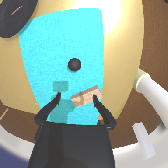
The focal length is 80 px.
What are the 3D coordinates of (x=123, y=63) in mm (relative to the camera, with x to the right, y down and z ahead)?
(143, -72, 254)

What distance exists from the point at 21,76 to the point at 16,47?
0.125m

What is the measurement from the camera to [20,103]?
1.086 ft

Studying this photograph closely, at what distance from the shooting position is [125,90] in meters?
0.310

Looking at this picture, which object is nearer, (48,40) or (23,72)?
(48,40)

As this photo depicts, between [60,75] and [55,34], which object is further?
[60,75]

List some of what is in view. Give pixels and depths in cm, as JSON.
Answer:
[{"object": "box", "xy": [86, 96], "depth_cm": 28.0}, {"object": "ball", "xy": [74, 65], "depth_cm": 21.0}]

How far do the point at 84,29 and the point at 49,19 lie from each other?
4.52 inches

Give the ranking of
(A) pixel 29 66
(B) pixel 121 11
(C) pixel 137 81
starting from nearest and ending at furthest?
(B) pixel 121 11
(A) pixel 29 66
(C) pixel 137 81

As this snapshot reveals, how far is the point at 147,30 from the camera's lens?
2.731 feet

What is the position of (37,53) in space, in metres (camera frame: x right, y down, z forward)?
(-0.153, -0.104, 0.221)

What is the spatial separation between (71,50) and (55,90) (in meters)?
0.159

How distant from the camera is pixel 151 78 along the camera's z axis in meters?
1.250

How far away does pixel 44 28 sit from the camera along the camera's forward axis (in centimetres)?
18.4

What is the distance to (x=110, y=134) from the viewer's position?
216.3cm

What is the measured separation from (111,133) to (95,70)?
2.621 m

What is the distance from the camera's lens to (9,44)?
0.188m

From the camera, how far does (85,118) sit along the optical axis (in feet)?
1.243
